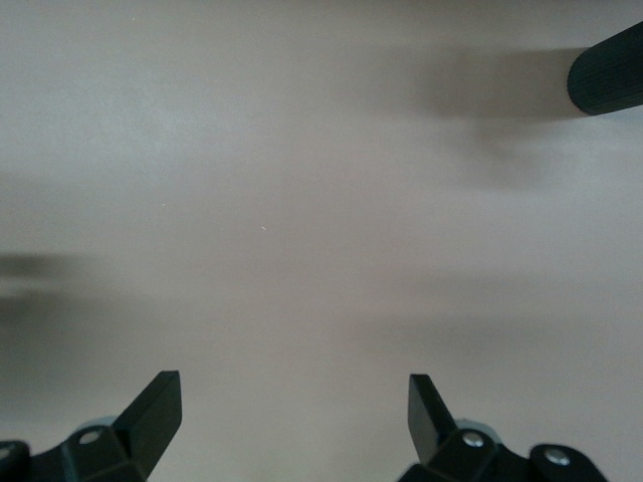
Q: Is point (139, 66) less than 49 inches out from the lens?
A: yes
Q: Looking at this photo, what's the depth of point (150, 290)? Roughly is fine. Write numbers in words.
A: twenty-three inches
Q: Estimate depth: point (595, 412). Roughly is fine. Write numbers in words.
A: twenty-five inches
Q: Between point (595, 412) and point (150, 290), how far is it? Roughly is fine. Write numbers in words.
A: twenty-nine inches
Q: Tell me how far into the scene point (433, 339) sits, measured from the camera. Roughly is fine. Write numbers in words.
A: twenty-four inches
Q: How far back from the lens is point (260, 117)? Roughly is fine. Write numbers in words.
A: twenty-two inches
